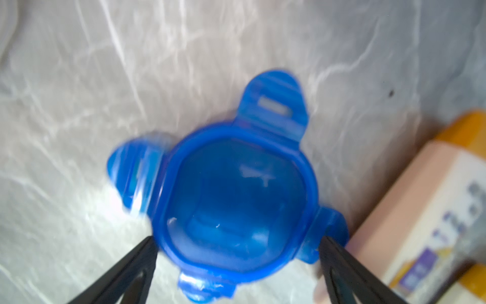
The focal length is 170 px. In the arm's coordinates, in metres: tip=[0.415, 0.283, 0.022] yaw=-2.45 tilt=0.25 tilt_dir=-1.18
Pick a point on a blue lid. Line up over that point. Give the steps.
Blue lid: pixel (237, 200)
Where the gripper would land: (238, 245)
Gap right in the image ≈ -0.001 m
Gap up in the image ≈ 0.025 m
Image right, in the arm's axes = (cos(yaw), sin(yaw)) = (cos(-2.45), sin(-2.45)) = (-0.770, -0.638)
Image up, in the arm's axes = (-sin(yaw), cos(yaw)) = (0.638, -0.770)
Move = gap right × image right + gap up × image up = -0.001 × (-0.770, -0.638) + 0.025 × (0.638, -0.770) = (0.017, -0.019) m
Goal = tip + move = (0.415, 0.283) + (0.017, -0.019) = (0.432, 0.264) m
Distance to move = √(0.017² + (-0.019)²) = 0.025 m
Lined up before the move (within 0.02 m)? 0.025 ≥ 0.02, so no
